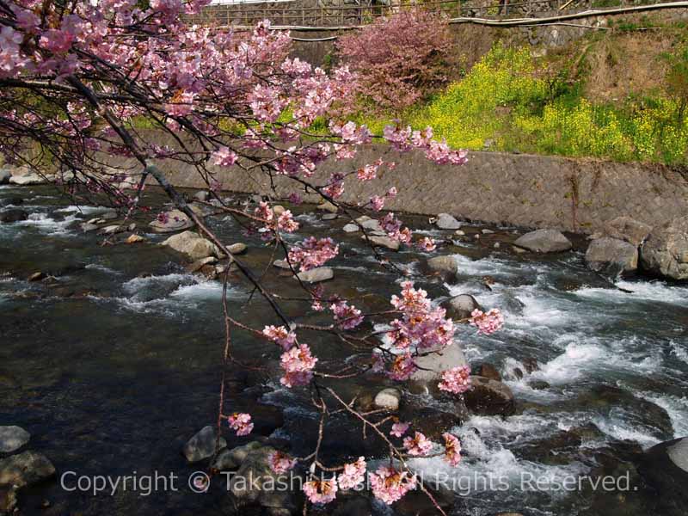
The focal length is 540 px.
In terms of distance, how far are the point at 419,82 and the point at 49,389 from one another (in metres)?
19.1

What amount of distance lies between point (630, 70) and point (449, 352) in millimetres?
14870

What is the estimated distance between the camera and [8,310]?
8.57 metres

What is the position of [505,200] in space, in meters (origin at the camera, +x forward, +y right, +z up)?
(14.80, 4.43, 1.57)

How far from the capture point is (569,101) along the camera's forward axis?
17.3 metres

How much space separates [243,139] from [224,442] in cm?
324

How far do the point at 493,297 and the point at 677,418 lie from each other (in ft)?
12.5

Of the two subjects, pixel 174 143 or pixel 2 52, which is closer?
pixel 2 52

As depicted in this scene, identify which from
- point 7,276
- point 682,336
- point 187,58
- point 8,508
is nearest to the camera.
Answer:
point 187,58

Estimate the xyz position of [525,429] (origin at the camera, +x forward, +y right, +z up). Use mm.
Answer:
(5816, 1962, -1851)

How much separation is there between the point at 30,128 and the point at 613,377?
700cm

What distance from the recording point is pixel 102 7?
3010 mm

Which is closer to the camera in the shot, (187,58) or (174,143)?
(187,58)

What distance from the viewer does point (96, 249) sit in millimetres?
11977

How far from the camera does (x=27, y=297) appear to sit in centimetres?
913

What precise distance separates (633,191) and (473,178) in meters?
4.11

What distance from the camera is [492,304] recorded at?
927 cm

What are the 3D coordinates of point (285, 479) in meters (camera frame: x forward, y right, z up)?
(4.83, -0.52, -1.98)

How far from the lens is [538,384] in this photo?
267 inches

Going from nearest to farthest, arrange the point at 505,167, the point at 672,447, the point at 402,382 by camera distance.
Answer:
the point at 672,447, the point at 402,382, the point at 505,167

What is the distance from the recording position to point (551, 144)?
51.0 feet

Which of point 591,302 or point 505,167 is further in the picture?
point 505,167

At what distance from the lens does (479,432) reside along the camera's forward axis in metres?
5.75
